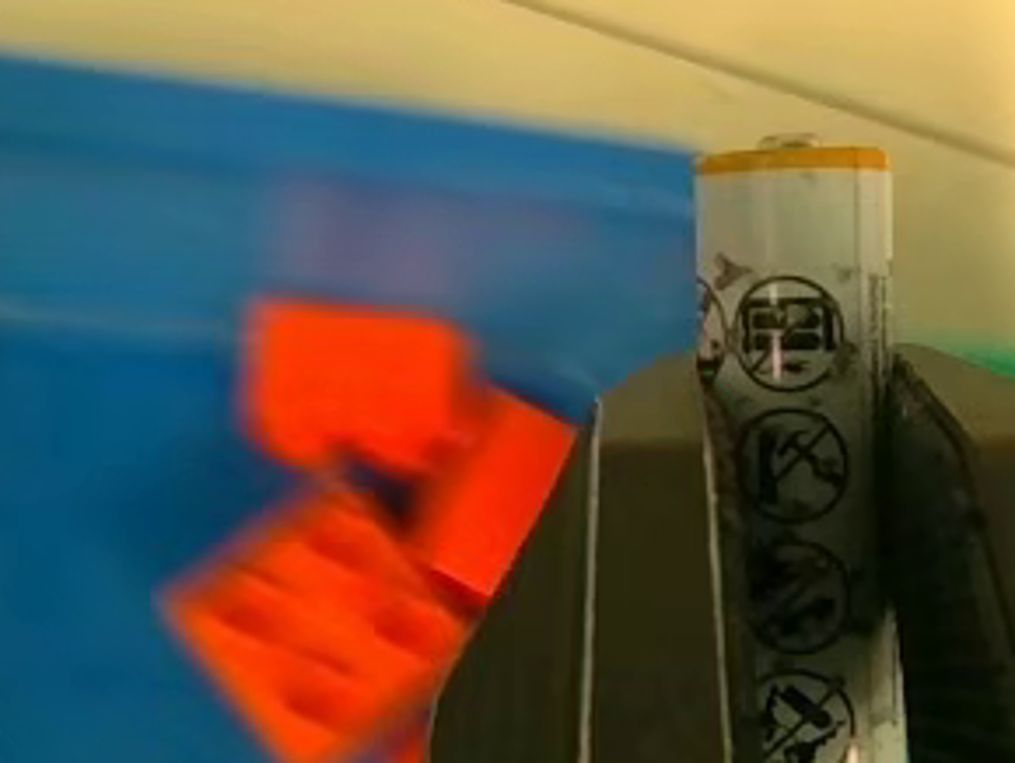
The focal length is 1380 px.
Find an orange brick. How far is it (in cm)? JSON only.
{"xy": [323, 631], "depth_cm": 20.8}
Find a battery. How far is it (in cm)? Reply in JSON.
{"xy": [796, 211], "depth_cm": 9.1}
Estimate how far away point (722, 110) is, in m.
0.292
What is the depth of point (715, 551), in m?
0.069
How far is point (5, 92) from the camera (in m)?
0.211
